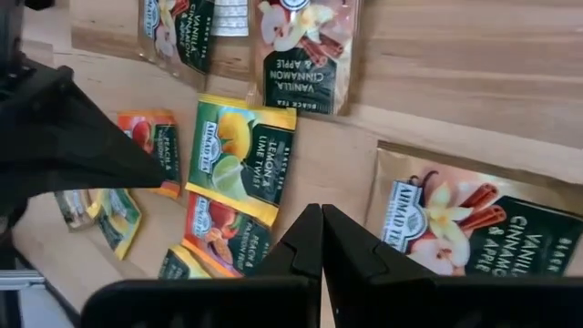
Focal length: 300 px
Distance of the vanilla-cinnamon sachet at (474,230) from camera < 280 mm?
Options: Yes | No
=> Yes
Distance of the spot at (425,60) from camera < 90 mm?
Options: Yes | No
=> No
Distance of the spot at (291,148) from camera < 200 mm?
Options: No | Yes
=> Yes
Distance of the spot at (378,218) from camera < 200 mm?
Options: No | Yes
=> Yes
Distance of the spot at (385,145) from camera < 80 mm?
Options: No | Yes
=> No
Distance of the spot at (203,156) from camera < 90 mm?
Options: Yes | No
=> No
